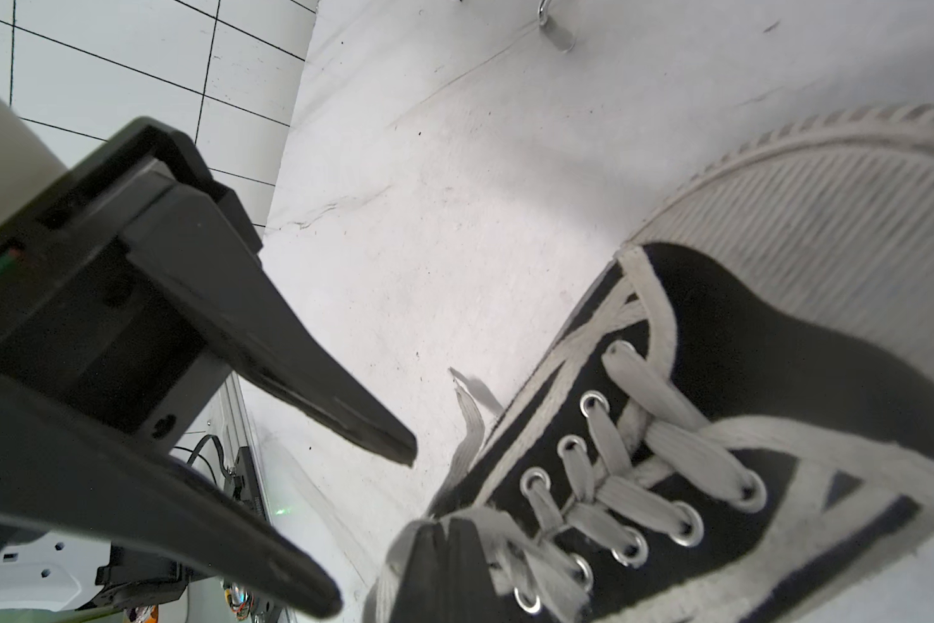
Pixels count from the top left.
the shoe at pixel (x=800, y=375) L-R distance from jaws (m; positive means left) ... -0.08
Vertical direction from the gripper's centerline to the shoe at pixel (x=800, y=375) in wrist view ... up
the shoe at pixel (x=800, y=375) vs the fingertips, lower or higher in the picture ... higher
